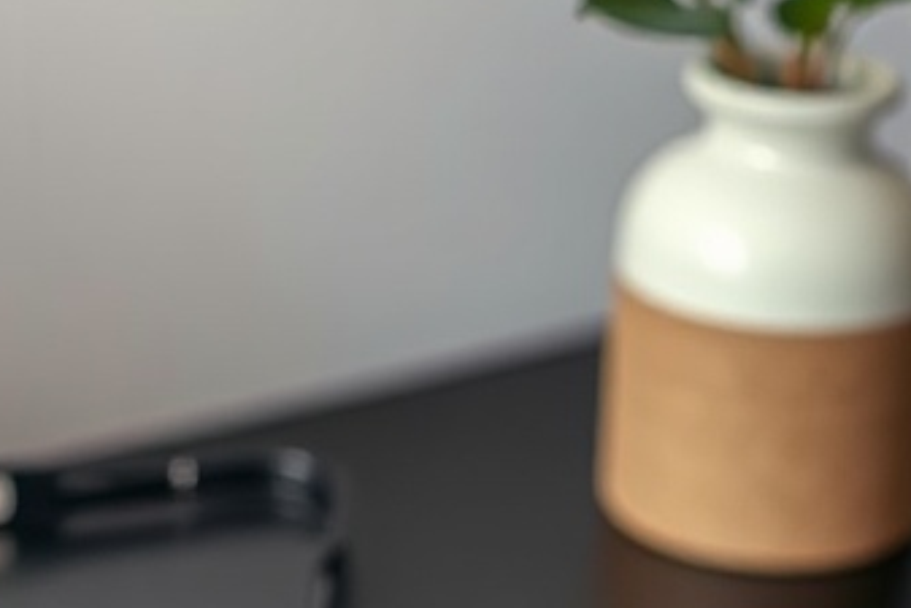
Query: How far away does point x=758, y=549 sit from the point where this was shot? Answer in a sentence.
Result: Measured from the camera, point x=758, y=549 is 89 centimetres away.
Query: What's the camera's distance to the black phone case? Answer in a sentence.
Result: The distance between the camera and the black phone case comes out to 84 centimetres.
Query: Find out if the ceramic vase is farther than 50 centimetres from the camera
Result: Yes
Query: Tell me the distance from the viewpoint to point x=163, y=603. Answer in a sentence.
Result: Seen from the camera, point x=163, y=603 lies at a depth of 84 centimetres.
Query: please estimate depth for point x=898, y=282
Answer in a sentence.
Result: Point x=898, y=282 appears at a camera distance of 87 centimetres.
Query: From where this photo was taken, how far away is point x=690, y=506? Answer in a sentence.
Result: The camera depth at point x=690, y=506 is 89 centimetres.
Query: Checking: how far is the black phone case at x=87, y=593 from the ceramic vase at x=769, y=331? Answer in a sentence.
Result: A string stretched from the black phone case at x=87, y=593 to the ceramic vase at x=769, y=331 would measure 14 centimetres.
